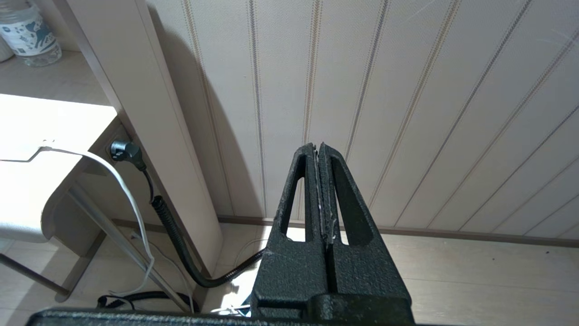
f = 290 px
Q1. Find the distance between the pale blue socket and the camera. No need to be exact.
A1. I don't see any pale blue socket in this image.

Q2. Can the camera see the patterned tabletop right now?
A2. no

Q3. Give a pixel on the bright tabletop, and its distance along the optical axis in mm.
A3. [40, 131], 404 mm

